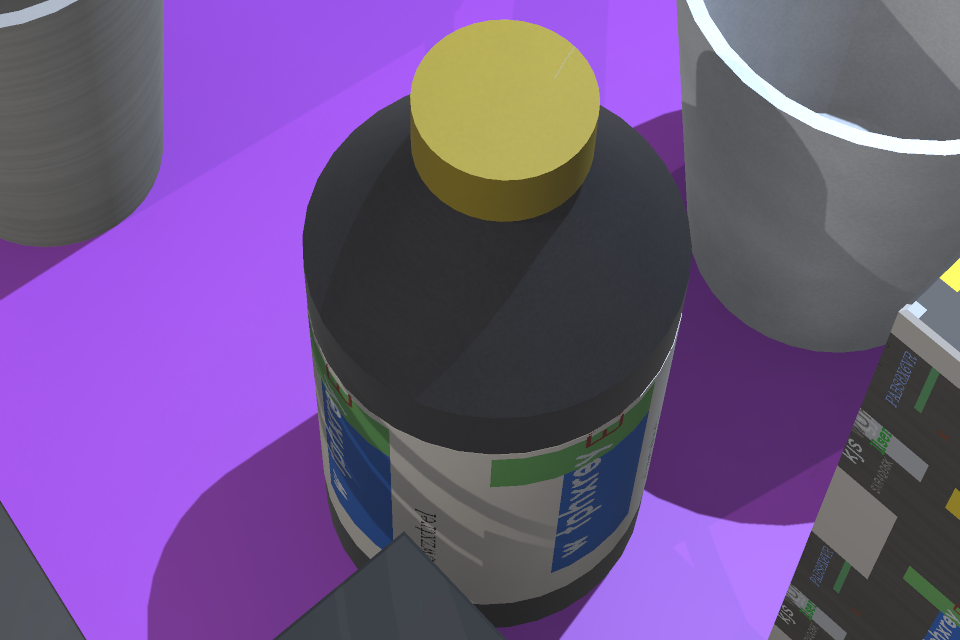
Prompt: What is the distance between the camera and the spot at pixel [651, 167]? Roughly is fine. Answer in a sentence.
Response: The depth of the spot at pixel [651, 167] is 16 inches.

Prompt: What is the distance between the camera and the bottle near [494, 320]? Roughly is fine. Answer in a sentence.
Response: The depth of the bottle near [494, 320] is 15 inches.

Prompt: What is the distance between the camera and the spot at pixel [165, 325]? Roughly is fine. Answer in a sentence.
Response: The depth of the spot at pixel [165, 325] is 20 inches.

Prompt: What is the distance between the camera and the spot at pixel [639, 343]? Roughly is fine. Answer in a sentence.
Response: The depth of the spot at pixel [639, 343] is 15 inches.

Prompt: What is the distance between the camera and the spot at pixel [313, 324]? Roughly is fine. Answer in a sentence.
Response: The depth of the spot at pixel [313, 324] is 16 inches.

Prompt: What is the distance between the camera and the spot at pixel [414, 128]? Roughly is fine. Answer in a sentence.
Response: The depth of the spot at pixel [414, 128] is 14 inches.

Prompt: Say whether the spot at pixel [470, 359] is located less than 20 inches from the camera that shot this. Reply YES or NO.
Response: YES

